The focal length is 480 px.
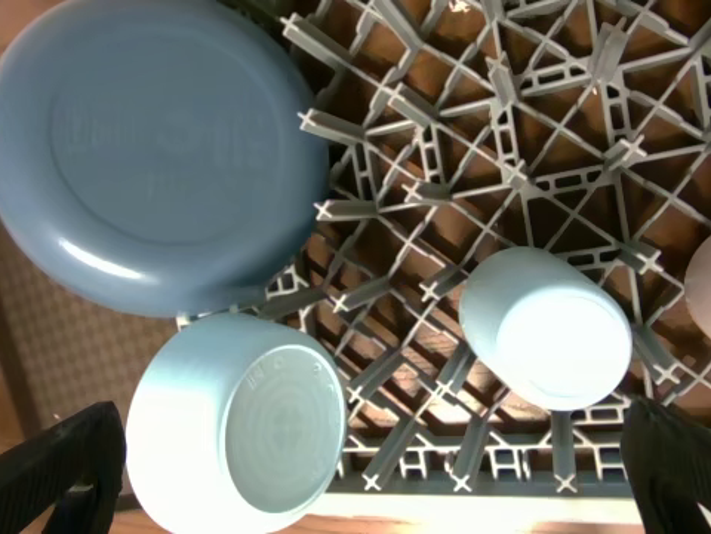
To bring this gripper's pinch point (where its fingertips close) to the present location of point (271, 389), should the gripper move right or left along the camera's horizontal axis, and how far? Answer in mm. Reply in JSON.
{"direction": "left", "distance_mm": 45}

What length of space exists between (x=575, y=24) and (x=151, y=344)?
1.377 feet

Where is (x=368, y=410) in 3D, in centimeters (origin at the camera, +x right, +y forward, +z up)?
(1.0, 37.4, -11.1)

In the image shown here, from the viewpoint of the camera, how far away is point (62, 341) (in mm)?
491

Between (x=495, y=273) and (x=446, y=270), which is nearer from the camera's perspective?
(x=495, y=273)

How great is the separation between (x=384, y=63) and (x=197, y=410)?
0.258 m

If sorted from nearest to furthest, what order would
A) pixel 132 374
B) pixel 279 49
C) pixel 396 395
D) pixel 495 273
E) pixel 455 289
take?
pixel 495 273 < pixel 279 49 < pixel 455 289 < pixel 396 395 < pixel 132 374

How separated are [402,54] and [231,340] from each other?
226mm

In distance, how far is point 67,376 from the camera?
0.495m

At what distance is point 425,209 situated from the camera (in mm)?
335

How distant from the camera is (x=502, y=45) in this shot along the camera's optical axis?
11.97 inches

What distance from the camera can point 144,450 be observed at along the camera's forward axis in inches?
8.97

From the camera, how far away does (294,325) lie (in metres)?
0.384

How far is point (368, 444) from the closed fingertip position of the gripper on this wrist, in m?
0.291

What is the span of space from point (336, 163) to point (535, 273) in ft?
0.587

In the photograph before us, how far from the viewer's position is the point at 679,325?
0.287m

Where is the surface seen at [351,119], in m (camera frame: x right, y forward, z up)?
(-0.002, 0.349, 0.107)

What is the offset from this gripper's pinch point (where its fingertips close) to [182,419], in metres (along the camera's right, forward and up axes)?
(-0.083, 0.128, -0.035)

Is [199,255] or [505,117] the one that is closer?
[199,255]

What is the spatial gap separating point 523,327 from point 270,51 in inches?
8.56

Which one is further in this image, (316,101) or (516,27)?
(316,101)

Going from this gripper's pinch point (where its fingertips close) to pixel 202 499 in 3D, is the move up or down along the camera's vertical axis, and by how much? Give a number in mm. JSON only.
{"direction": "down", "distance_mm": 70}

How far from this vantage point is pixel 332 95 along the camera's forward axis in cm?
34.8

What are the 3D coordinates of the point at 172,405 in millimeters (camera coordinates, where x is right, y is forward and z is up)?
(-85, 227, -64)

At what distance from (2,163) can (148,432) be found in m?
0.158

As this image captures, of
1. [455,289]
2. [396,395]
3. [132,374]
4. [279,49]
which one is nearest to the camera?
[279,49]

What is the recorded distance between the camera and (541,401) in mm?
206
